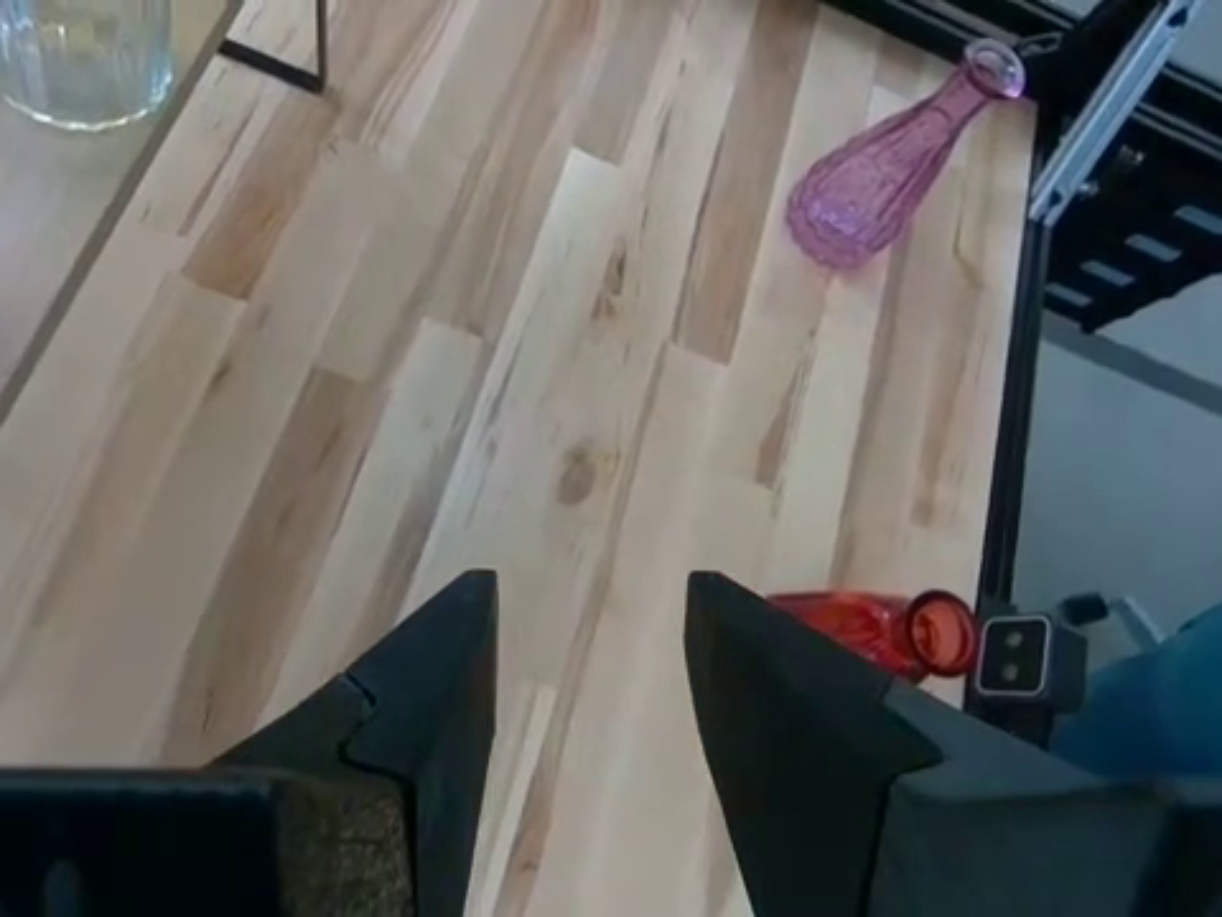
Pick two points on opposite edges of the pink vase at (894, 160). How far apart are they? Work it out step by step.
True size ≈ 15.0 cm
Endpoints: (805, 250), (1007, 49)
Size in the image = √((1007 − 805)² + (250 − 49)²) = 285 px
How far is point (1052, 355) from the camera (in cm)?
159.1
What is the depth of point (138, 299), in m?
0.422
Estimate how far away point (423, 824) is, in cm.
6.1
